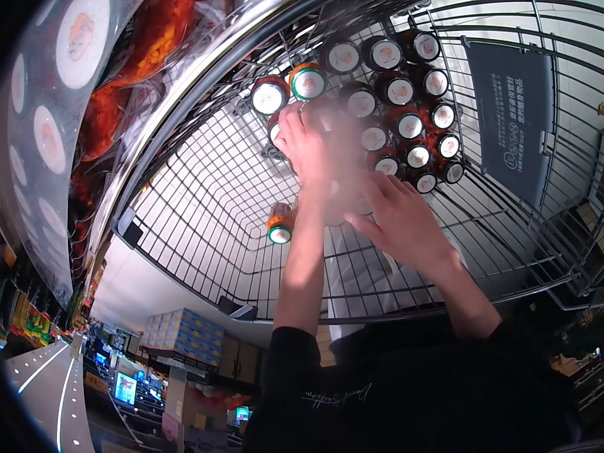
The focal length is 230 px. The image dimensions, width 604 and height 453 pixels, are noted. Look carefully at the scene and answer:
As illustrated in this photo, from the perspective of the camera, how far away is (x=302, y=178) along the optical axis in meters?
0.38

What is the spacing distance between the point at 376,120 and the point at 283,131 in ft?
0.60

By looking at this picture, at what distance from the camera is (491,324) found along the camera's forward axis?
0.23 meters

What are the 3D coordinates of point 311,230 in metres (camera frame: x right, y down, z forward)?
(0.016, 0.006, 0.370)

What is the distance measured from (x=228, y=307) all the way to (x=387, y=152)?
1.578 feet

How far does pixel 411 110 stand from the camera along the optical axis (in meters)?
0.37

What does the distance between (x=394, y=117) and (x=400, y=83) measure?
76 mm

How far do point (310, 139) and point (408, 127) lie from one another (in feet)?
0.63

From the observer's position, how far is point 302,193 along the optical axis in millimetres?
383

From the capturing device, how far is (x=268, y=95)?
33.7cm

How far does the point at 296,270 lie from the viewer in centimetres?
34.8

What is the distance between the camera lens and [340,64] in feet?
0.97

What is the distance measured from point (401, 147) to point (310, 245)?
0.29 m

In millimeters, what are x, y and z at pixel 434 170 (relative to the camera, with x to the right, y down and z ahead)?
(306, -132, 467)

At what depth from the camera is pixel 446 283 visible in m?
0.23

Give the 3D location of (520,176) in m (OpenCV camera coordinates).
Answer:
(0.354, -0.081, 0.247)

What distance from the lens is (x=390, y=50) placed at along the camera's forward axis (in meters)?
0.28
